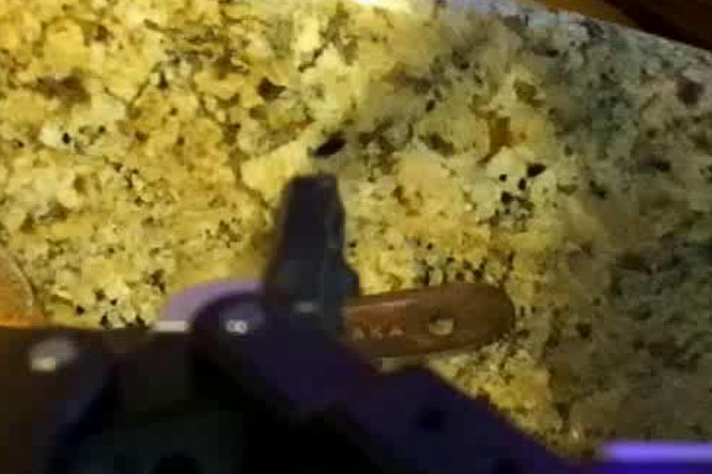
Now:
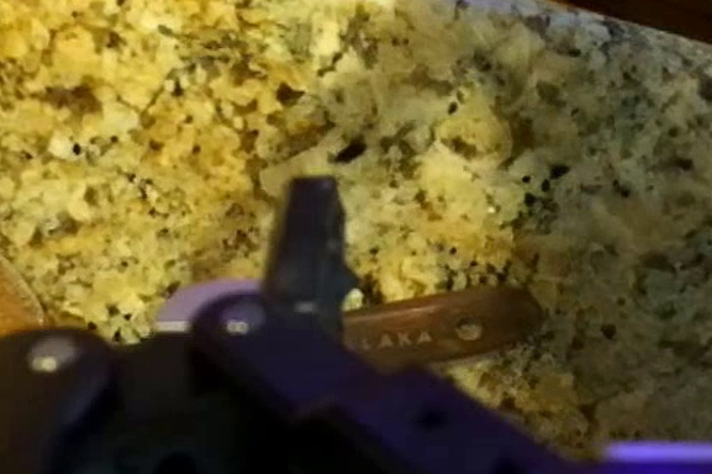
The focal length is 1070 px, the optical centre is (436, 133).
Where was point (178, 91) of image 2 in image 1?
[163, 83]
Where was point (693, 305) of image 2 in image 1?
[669, 307]
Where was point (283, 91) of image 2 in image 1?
[265, 85]
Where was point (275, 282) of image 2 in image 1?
on the gripper
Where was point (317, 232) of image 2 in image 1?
on the gripper
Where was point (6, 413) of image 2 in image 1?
on the gripper
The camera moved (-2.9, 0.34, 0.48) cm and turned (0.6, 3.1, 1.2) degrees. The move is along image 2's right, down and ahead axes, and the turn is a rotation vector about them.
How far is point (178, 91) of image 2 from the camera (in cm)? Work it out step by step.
In image 1: (163, 83)
Lens distortion: small
Corrected for the turn = (163, 83) rotated by (-0.6, -3.1, -1.2) degrees = (100, 100)
Shift in x = 100 − 178 = -78 px
Pixels from centre = 100 − 436 = -336 px
Depth = (focal length × move right − pixels from centre × move ahead) ÷ shift = (1070 × (-2.9) − (-336) × 0.48) ÷ (-78) = (-3103 − (-161.28)) ÷ (-78) = -2941.72 ÷ (-78) = 37.7 cm
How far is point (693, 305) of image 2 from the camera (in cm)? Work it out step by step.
In image 1: (669, 307)
Lens distortion: small
Corrected for the turn = (669, 307) rotated by (-0.6, -3.1, -1.2) degrees = (613, 312)
Shift in x = 613 − 693 = -80 px
Pixels from centre = 613 − 436 = 177 px
Depth = (focal length × move right − pixels from centre × move ahead) ÷ shift = (1070 × (-2.9) − 177 × 0.48) ÷ (-80) = (-3103 − 84.96) ÷ (-80) = -3187.96 ÷ (-80) = 39.8 cm
